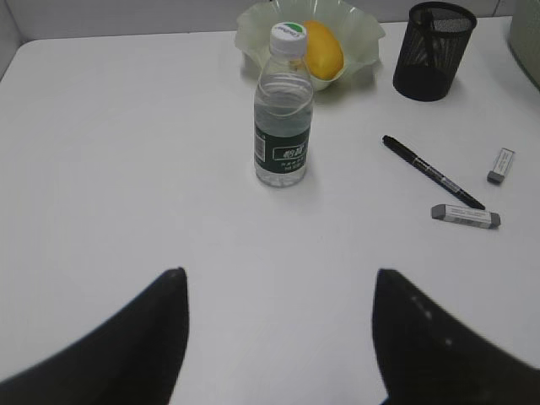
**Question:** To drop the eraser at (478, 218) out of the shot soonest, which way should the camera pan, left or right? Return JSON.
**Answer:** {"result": "left"}

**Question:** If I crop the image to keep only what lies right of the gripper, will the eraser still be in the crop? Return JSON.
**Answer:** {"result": "yes"}

